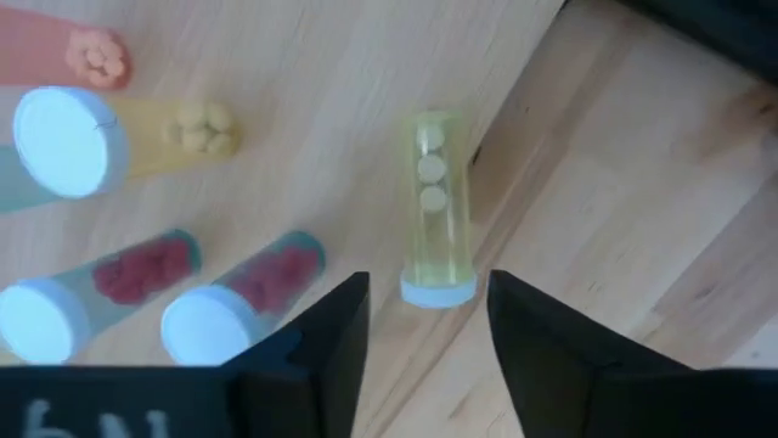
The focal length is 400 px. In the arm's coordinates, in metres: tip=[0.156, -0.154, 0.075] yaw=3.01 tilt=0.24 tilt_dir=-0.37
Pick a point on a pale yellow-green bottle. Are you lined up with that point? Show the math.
Pale yellow-green bottle: at (437, 207)
Spot straight below the gripper: (444, 242)
Offset right in the image ≈ -0.004 m
Offset up in the image ≈ 0.013 m
Image right, in the arm's axes = (cos(yaw), sin(yaw)) = (cos(3.01), sin(3.01)) = (-0.991, 0.131)
Image up, in the arm's axes = (-sin(yaw), cos(yaw)) = (-0.131, -0.991)
Move = offset right × image right + offset up × image up = -0.004 × (-0.991, 0.131) + 0.013 × (-0.131, -0.991) = (0.002, -0.013) m
Target = tip + move = (0.156, -0.154) + (0.002, -0.013) = (0.158, -0.167) m
Distance to move = √(0.002² + (-0.013)²) = 0.013 m
Lined up (within 0.02 m)? 0.013 < 0.02, so yes
